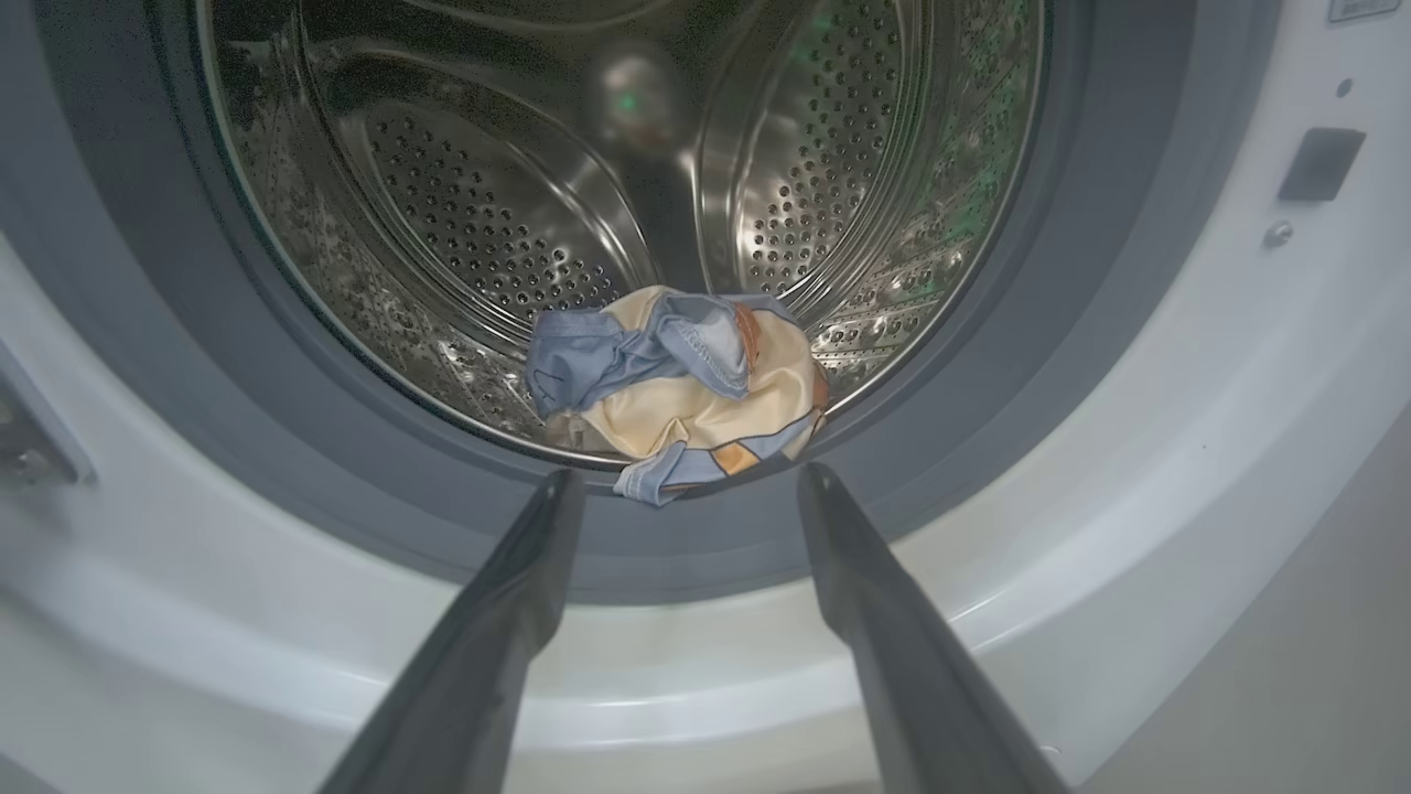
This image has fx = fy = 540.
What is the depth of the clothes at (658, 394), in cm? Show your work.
True size ≈ 13.4 cm
Endpoints: (548, 421), (813, 357)
Apparent size = sqrt((813 - 548)^2 + (421 - 357)^2) = 273 px
Depth = focal length * true size / apparent size = 540 * 13.4 / 273 = 26.5 cm
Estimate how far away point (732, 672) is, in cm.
24.4
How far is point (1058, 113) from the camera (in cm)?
17.1
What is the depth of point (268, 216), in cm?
20.0
